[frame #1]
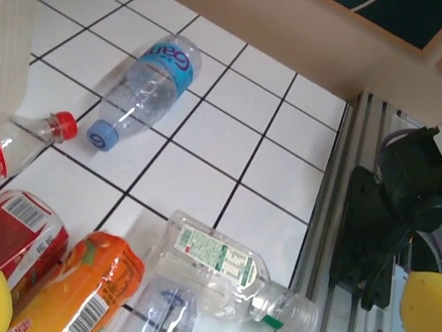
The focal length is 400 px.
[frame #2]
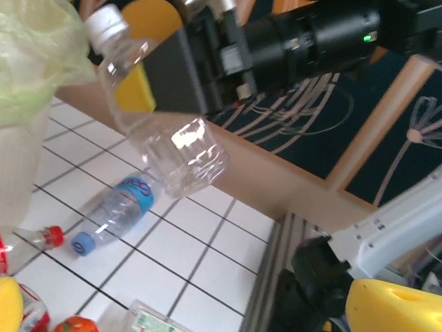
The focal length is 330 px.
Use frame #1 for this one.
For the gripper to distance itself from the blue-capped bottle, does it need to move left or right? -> right
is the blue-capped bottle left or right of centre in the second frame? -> left
